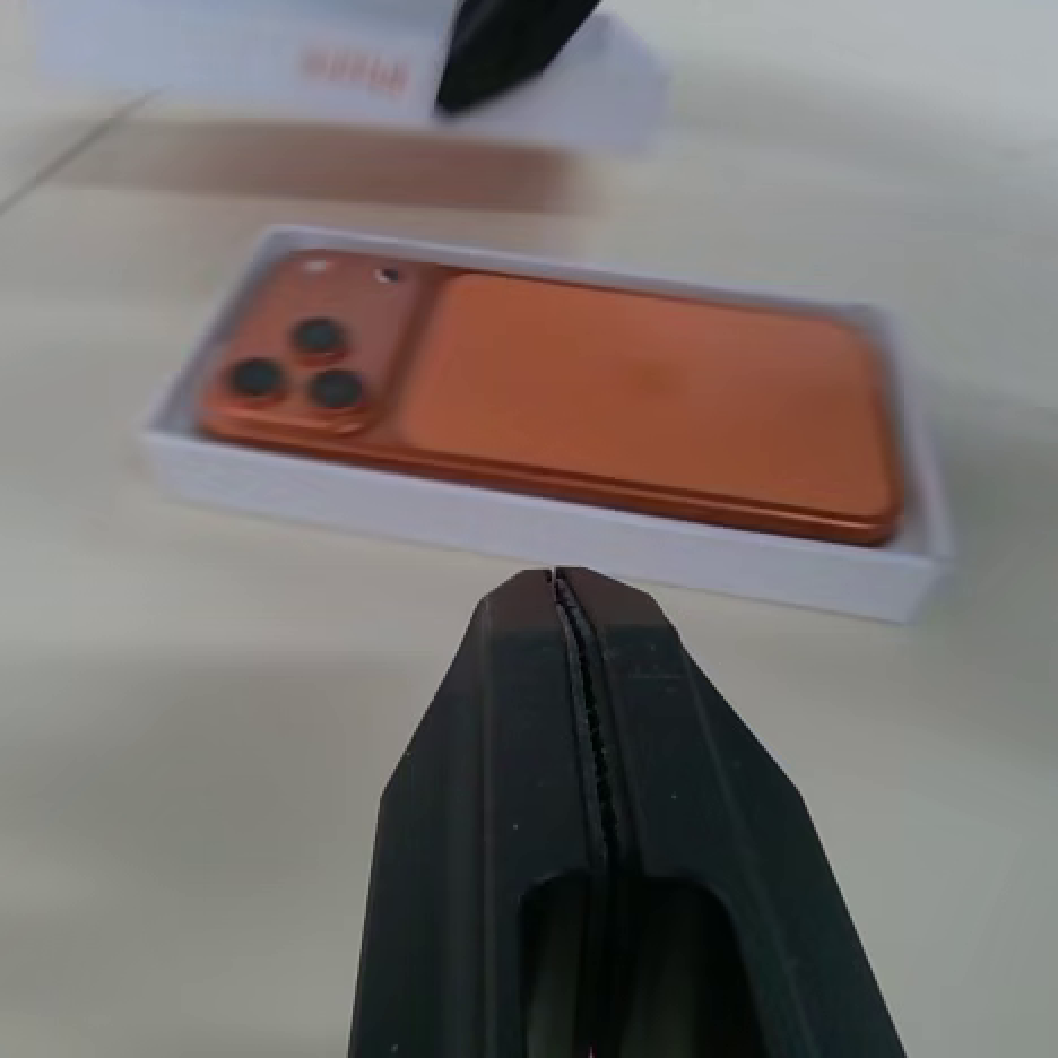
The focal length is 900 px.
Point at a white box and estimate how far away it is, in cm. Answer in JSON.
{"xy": [885, 582], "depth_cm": 18.8}
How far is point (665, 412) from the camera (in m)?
0.204
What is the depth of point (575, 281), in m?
0.237
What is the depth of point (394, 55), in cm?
23.7
